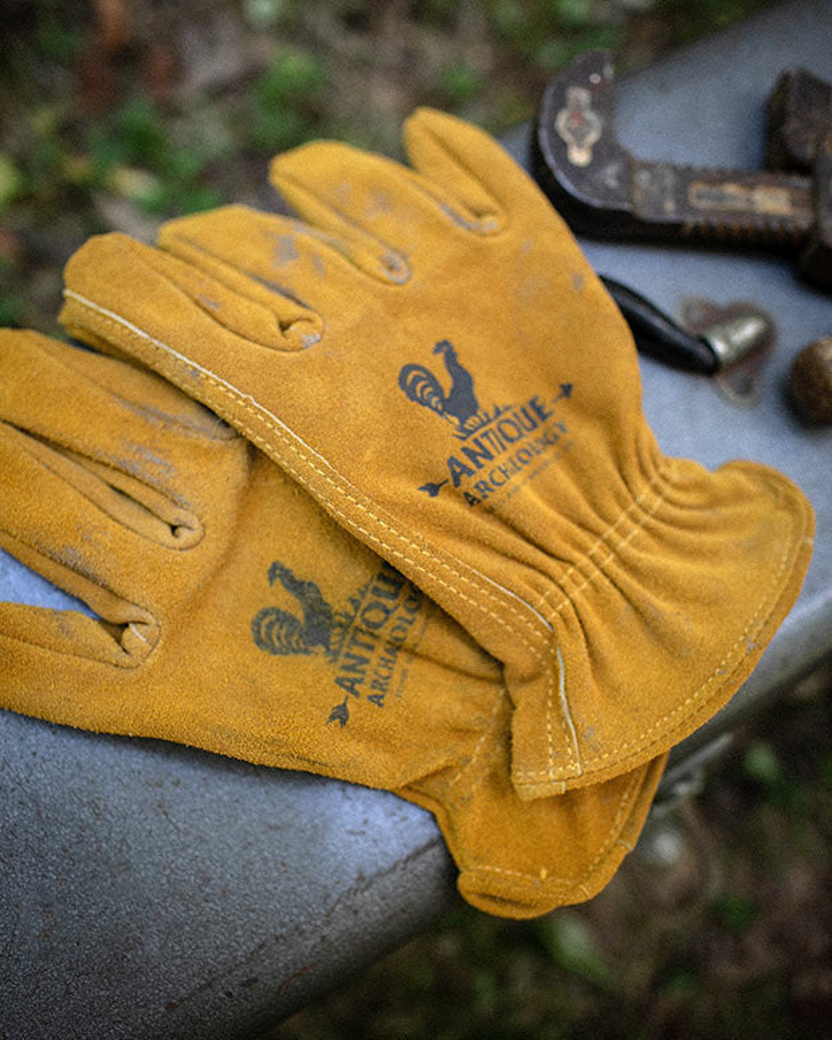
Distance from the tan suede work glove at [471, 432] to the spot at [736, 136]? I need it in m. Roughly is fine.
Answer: approximately 0.21 m
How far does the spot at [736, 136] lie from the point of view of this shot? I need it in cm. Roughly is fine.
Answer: approximately 45 cm
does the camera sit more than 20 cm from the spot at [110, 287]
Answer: yes
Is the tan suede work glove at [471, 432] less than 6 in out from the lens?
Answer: no
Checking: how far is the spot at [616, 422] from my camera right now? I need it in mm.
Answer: approximately 366 mm
